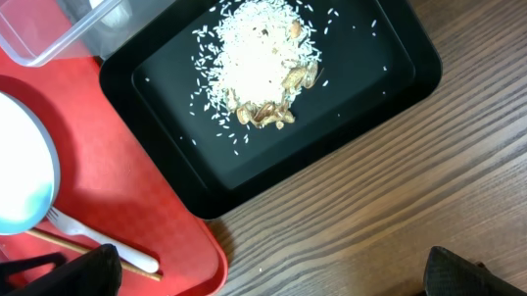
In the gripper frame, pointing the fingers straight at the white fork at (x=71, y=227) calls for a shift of 24.8 centimetres left and 18.4 centimetres down.
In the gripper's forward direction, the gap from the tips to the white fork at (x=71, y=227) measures 23.7 centimetres.
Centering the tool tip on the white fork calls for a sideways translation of 24.8 centimetres left.
